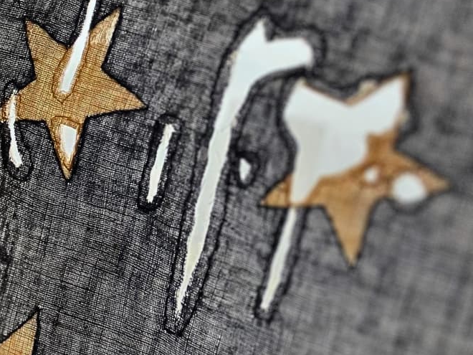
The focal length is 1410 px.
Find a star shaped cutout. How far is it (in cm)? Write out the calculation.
Location: (364, 191)
Endpoints: (267, 206), (433, 171)
Apparent size = sqrt((433 - 267)^2 + (206 - 171)^2) = 170 px
True size ≈ 6.1 cm
Distance from the camera = focal length * true size / apparent size = 1410 * 6.1 / 170 = 50.6 cm
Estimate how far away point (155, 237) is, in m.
0.555
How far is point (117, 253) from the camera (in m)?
0.563
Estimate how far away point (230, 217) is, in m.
0.538
